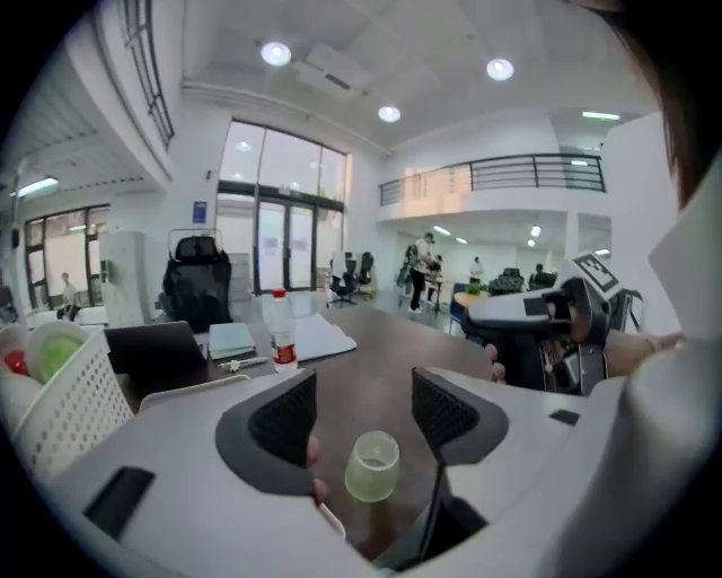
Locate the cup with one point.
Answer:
[372, 465]

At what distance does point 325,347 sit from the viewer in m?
0.547

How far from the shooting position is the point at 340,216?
4.910m

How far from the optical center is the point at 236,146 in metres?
2.663

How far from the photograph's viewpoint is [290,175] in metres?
3.698

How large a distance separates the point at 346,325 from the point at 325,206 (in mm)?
4555

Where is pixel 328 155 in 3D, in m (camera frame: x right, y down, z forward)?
(-1.015, -3.868, 4.279)

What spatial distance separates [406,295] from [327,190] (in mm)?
3876

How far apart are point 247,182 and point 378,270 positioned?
444.6cm

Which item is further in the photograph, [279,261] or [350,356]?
[279,261]

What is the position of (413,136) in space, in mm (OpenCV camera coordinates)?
(1517, -4526, 4059)

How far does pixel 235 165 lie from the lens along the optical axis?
2779 millimetres

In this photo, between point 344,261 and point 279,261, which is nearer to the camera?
point 344,261

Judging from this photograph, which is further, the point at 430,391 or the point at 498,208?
the point at 498,208

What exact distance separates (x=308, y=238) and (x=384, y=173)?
3426mm

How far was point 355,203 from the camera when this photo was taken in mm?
4794

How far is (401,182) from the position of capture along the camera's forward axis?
473.5cm

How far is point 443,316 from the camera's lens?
11.606 ft
